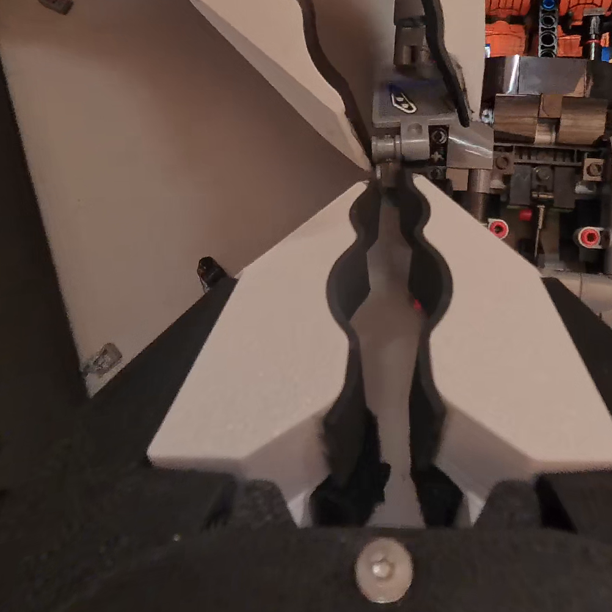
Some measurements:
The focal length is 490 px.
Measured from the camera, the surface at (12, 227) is 9 in away.
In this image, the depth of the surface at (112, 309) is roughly 9 in.
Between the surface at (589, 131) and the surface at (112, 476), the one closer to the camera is the surface at (112, 476).
